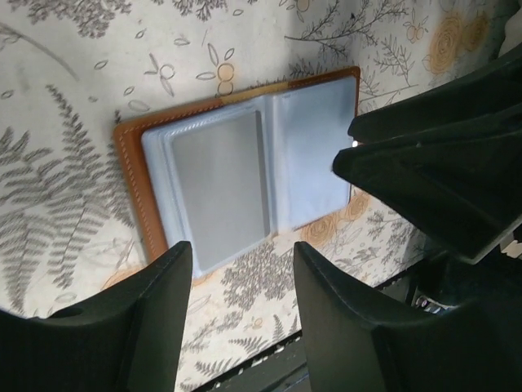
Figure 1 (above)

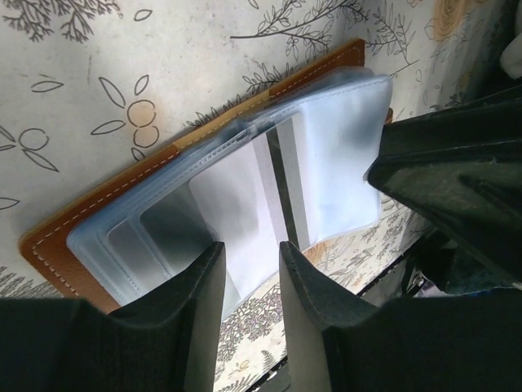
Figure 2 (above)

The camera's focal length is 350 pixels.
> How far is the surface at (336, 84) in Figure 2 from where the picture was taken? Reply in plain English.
It's about 15.0 centimeters away.
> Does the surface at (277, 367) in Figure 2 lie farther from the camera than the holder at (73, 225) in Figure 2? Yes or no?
Yes.
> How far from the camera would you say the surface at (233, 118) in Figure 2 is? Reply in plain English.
Approximately 13.7 centimeters.
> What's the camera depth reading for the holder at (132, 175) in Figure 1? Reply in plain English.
Somewhere near 16.9 centimeters.
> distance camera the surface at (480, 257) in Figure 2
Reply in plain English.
Looks like 14.5 centimeters.
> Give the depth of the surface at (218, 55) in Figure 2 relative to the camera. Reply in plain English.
The depth is 12.1 centimeters.
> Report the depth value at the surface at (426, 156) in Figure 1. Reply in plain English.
Roughly 15.7 centimeters.
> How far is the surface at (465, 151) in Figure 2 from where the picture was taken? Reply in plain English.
13.0 centimeters, roughly.
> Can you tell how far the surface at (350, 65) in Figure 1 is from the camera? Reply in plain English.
22.9 centimeters, roughly.
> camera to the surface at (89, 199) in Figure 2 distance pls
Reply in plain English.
About 11.2 centimeters from the camera.
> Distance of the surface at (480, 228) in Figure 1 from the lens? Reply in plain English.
I'd say 15.7 centimeters.
